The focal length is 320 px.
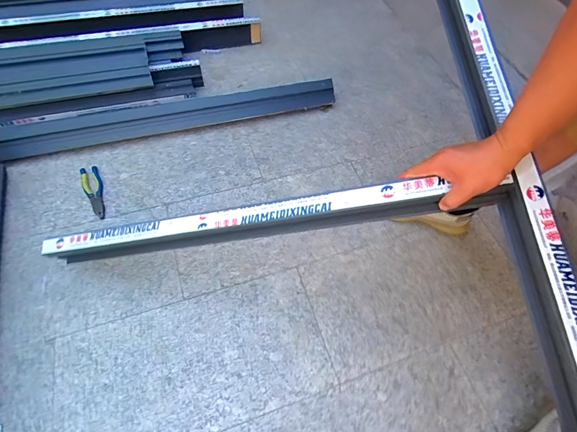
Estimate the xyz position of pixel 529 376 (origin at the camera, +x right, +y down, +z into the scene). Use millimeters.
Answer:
(578, 384, 775)

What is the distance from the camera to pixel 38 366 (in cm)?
73.0

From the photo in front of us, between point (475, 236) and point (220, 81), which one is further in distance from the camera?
point (220, 81)

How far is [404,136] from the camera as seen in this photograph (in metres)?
1.161

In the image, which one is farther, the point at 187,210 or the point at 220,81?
the point at 220,81

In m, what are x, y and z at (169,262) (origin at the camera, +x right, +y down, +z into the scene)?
(-0.316, 0.124, 0.863)

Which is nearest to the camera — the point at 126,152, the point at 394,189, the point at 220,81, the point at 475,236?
the point at 394,189

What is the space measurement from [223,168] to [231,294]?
413mm

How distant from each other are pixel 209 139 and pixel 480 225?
89.9cm

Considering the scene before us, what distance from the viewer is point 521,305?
0.858 meters

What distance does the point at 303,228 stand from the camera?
2.068 ft

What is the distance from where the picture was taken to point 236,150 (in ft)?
3.542

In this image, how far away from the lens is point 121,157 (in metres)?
1.048

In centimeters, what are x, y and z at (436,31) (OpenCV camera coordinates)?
(65.3, -81.7, 143.2)

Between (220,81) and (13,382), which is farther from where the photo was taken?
(220,81)

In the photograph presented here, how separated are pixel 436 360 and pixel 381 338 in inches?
5.19

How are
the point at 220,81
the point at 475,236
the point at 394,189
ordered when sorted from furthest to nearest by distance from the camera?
the point at 220,81, the point at 475,236, the point at 394,189

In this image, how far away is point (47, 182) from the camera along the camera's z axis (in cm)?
99.7

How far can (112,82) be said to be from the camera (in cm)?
110.7

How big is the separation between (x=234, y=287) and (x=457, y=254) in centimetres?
62.8

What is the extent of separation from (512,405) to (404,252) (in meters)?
0.416

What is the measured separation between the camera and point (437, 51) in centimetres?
138.9

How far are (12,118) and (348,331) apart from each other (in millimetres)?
1240
